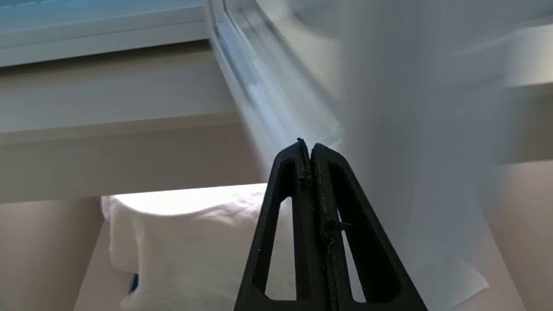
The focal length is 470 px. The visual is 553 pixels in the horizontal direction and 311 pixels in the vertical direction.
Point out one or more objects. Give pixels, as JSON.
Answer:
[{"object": "door", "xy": [419, 103]}]

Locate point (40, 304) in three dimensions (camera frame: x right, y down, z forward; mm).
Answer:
(-398, 253, 770)

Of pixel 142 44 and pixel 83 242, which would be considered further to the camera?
pixel 83 242

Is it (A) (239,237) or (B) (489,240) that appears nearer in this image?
(A) (239,237)

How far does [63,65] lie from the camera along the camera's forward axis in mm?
537

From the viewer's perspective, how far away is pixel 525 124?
46.4 cm

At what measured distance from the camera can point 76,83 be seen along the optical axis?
19.94 inches

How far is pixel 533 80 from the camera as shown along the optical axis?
1.428ft

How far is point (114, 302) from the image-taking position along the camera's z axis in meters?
0.872

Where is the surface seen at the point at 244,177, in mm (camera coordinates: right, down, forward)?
(-35, 24, 499)

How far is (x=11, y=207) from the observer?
723mm

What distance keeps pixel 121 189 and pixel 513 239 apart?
26.72 inches

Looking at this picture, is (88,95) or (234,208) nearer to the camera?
(88,95)

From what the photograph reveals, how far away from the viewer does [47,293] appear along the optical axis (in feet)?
2.598

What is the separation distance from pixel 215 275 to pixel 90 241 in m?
0.351

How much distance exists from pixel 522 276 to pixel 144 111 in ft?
2.297

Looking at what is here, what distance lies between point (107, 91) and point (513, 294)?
747 mm

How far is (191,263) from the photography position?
0.747m
